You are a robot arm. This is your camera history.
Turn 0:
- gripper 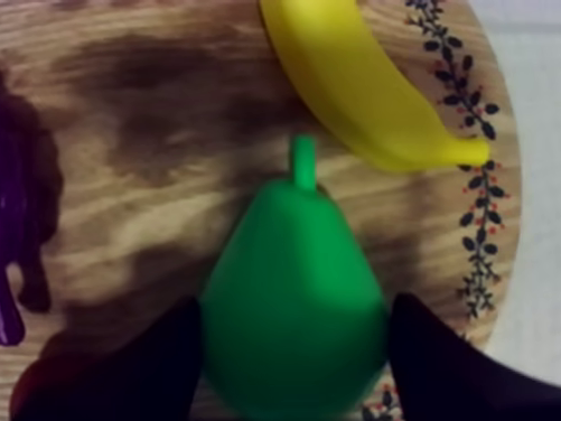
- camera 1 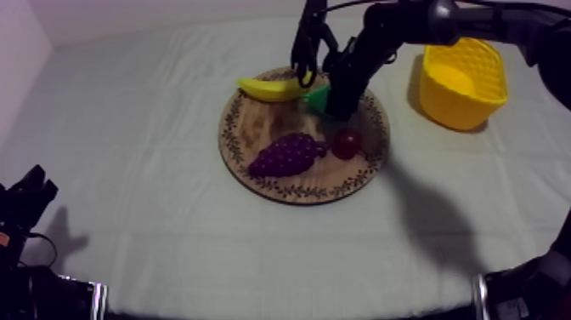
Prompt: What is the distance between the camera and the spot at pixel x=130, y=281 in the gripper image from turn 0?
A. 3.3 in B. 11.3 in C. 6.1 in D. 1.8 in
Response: C

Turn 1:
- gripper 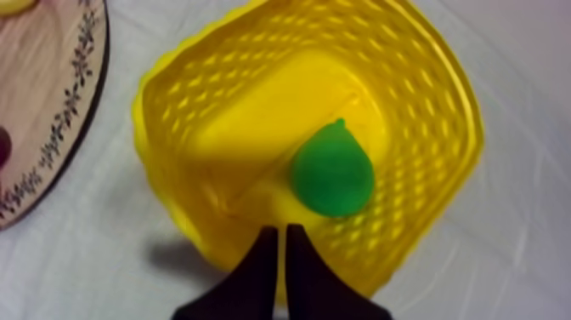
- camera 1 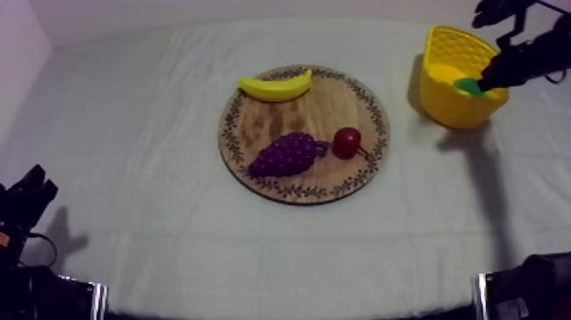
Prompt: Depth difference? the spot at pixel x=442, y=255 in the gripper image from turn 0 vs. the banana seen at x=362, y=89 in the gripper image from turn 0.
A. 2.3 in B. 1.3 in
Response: B

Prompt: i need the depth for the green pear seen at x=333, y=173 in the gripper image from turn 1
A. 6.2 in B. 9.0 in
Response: B

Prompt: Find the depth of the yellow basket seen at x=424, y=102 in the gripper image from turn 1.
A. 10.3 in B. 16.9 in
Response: A

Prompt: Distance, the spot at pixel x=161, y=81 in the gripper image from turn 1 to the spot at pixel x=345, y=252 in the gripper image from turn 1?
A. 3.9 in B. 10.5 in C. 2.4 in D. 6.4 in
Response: D

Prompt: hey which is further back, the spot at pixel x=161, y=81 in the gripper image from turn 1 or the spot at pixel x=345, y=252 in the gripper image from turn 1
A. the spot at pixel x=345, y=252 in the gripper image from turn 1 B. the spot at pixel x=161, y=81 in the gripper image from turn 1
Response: A

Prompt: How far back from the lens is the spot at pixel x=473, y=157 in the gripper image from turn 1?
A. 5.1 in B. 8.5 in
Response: B

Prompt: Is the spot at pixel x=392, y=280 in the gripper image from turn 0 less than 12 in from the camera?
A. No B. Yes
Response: B

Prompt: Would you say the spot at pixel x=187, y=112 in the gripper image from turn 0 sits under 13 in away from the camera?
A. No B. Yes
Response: B

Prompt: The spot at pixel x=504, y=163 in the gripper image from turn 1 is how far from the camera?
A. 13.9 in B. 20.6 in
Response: A

